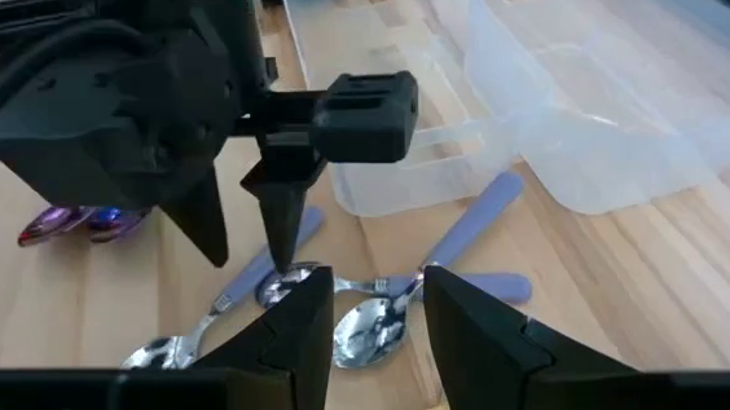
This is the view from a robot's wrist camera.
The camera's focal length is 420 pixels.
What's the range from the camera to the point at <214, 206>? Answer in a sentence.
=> The point at <214, 206> has a depth from the camera of 23.1cm.
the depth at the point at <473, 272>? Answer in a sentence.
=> The range from the camera to the point at <473, 272> is 27.0cm.
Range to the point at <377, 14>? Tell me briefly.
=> The point at <377, 14> appears at a camera distance of 45.6cm.
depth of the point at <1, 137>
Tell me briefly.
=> The point at <1, 137> lies at roughly 11.2cm from the camera.
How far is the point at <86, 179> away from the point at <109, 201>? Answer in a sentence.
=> distance from the point at <86, 179> to the point at <109, 201> is roughly 1.0cm
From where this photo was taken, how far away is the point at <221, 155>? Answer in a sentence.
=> The camera's distance to the point at <221, 155> comes out to 33.4cm.
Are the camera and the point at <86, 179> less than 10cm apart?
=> nope
